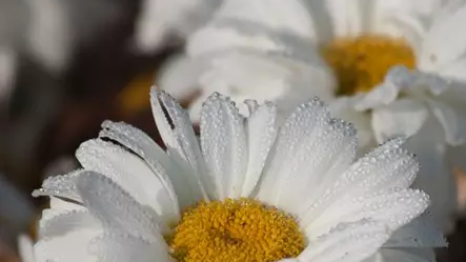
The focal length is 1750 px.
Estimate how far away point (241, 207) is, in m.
0.34
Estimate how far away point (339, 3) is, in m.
0.42
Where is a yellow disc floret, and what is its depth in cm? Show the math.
Position in the image: (231, 242)
Edges: (170, 253), (301, 232)
Size in the image = sqrt((301 - 170)^2 + (253 - 232)^2) = 133 px
Physical size ≈ 2.5 cm
Depth = focal length * physical size / size in the image = 1750 * 2.5 / 133 = 32.9 cm
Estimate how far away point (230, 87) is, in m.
0.40
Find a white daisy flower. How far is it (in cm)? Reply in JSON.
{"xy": [233, 258], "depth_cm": 32.2}
